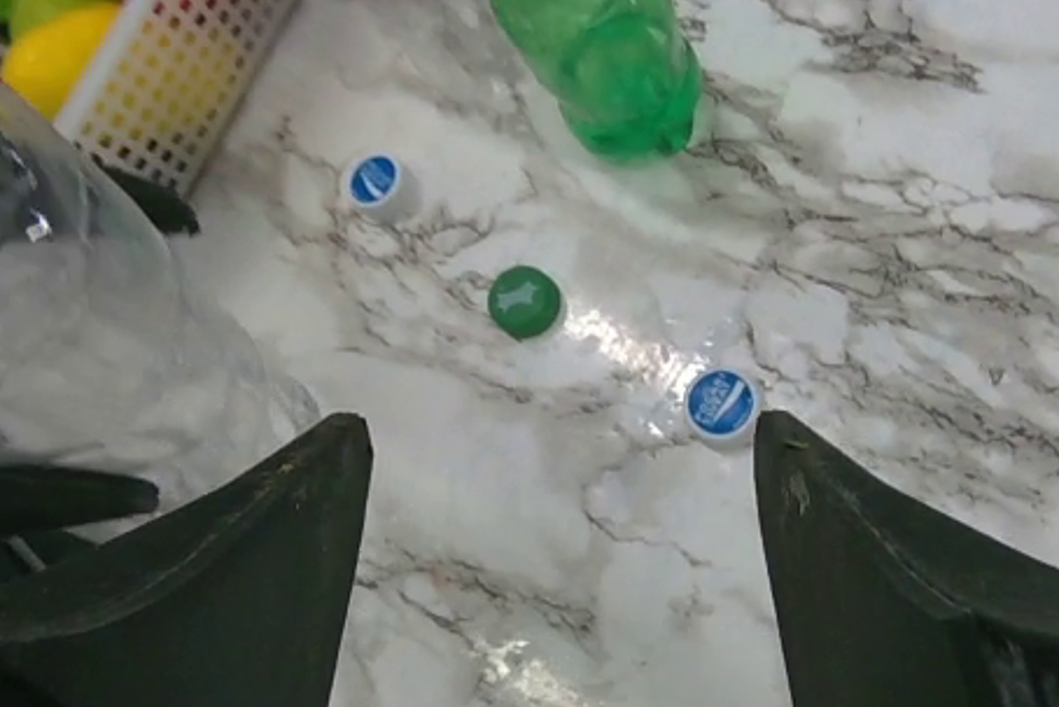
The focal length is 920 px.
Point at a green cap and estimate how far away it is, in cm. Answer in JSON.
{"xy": [526, 302], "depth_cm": 38.7}
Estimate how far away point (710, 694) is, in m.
0.327
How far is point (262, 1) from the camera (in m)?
0.473
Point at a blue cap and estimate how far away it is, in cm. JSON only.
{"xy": [721, 402], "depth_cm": 34.3}
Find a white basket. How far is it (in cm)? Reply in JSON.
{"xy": [204, 15], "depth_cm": 43.5}
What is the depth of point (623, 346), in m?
0.380
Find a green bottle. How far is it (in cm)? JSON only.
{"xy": [581, 3], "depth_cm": 30.5}
